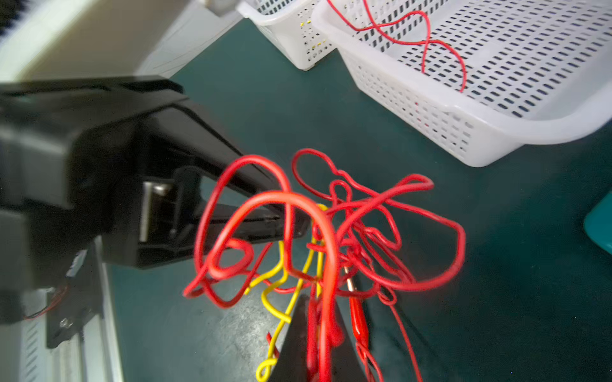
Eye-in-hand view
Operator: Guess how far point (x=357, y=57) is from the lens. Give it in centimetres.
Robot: 19.6 centimetres
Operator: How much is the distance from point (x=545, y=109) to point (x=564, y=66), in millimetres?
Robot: 68 millimetres
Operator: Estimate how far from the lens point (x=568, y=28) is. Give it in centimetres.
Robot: 26.1 centimetres
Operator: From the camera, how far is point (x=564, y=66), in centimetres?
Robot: 24.1 centimetres
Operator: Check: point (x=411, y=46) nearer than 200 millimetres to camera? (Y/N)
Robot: N
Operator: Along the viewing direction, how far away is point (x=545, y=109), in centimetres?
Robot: 22.3 centimetres
